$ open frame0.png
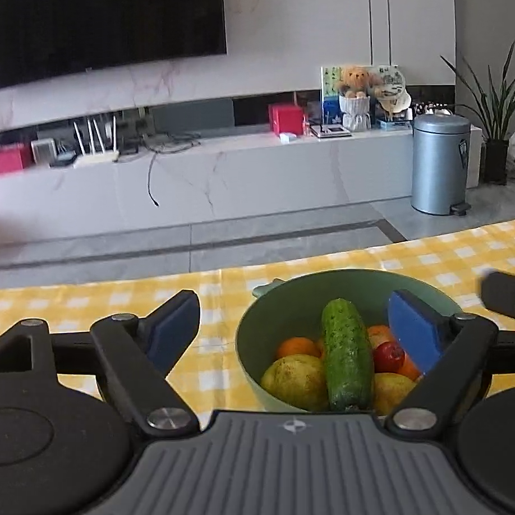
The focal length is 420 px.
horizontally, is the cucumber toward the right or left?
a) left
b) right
b) right
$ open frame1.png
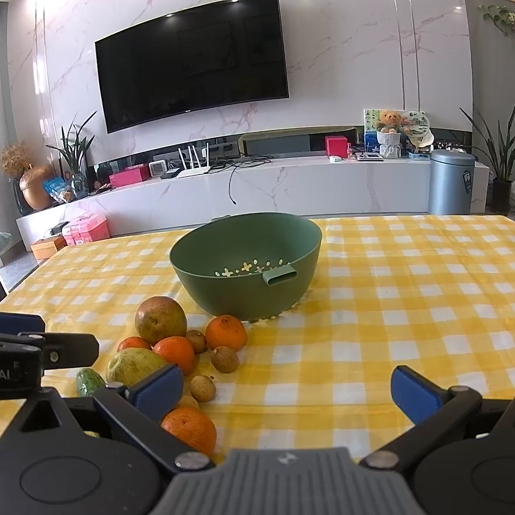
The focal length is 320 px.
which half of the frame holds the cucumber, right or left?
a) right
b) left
b) left
